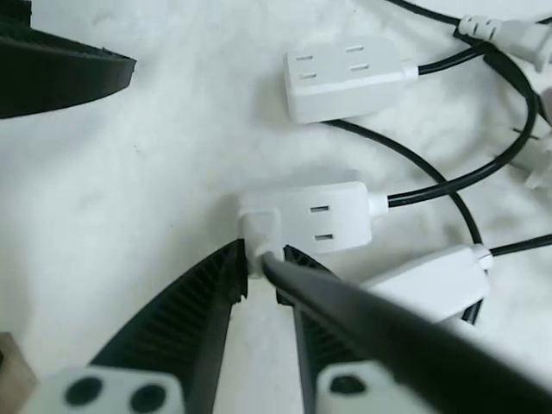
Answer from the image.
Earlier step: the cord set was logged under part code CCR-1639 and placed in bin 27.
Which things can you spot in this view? white outlet blocks, white plugs, black cords, dark gripper fingers
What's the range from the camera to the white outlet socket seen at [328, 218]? roughly 14.5 cm
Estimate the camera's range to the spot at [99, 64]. roughly 12.6 cm
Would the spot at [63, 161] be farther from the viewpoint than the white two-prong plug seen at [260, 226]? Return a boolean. true
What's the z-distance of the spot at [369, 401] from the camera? roughly 6.9 cm
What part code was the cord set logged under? The cord set was logged under part code CCR-1639.
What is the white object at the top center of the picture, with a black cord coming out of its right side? an extension cord outlet block
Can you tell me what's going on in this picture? A dark gripper is at a white plug beside one of several white extension cord outlets with black cords, all lying on a white surface.
